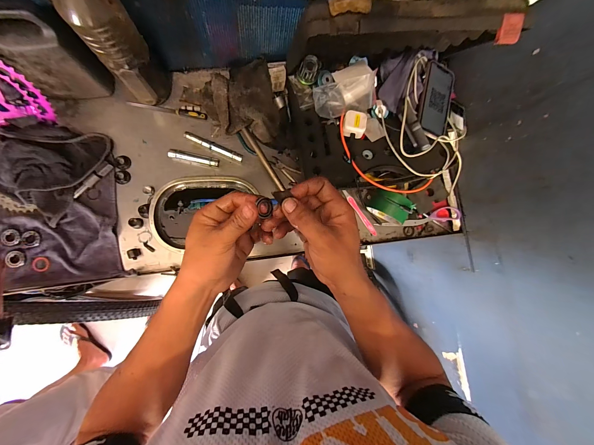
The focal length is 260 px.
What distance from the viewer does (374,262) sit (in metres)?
1.138

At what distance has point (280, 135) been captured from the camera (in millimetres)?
565

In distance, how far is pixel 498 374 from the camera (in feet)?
1.894

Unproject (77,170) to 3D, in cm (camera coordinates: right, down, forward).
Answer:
(-43.3, -10.2, 50.3)

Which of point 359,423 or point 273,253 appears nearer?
point 359,423

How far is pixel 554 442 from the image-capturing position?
1.573 ft

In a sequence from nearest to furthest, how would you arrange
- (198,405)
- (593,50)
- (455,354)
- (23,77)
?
(198,405) < (593,50) < (23,77) < (455,354)

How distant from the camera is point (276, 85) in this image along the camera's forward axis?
21.91 inches

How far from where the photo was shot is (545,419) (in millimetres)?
486

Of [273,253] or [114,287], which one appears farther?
[114,287]

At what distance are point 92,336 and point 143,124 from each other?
4.030 ft

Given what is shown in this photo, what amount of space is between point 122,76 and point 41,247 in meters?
0.359

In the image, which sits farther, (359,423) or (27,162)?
(27,162)

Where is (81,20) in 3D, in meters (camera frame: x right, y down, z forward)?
(-0.279, -0.261, 0.330)

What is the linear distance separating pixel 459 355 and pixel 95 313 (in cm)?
102.1

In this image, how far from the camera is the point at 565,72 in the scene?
389 millimetres

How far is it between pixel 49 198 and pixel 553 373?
38.39 inches

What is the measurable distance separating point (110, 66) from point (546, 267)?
0.825 metres

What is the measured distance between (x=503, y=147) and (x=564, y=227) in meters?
0.177

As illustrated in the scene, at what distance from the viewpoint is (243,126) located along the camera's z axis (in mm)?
545

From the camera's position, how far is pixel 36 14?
0.347 meters

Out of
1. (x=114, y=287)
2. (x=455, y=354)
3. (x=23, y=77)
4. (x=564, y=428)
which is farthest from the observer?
(x=114, y=287)

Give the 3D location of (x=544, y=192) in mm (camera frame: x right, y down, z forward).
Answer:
(433, -53, 446)
